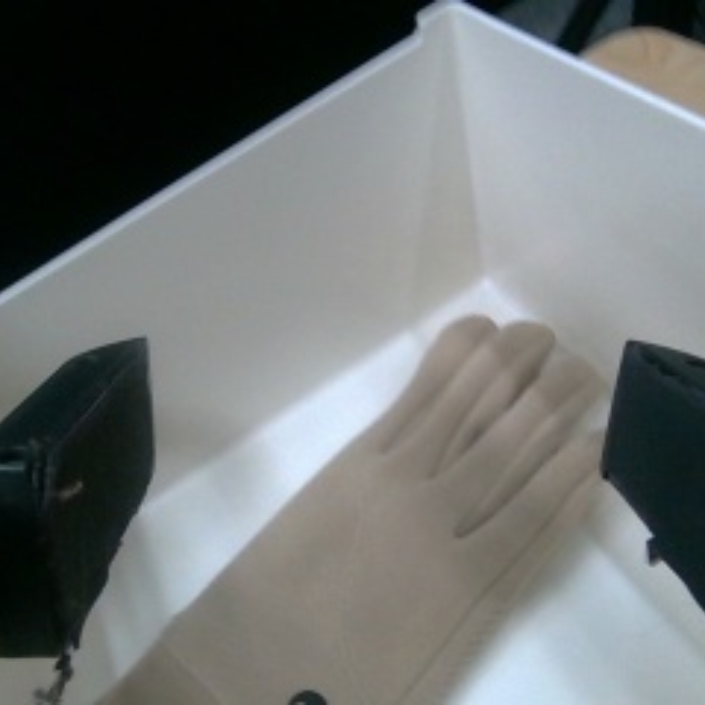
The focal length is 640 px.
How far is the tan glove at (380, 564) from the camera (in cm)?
22.4
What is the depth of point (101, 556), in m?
0.078
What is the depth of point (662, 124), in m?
0.165
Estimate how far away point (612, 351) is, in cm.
25.2
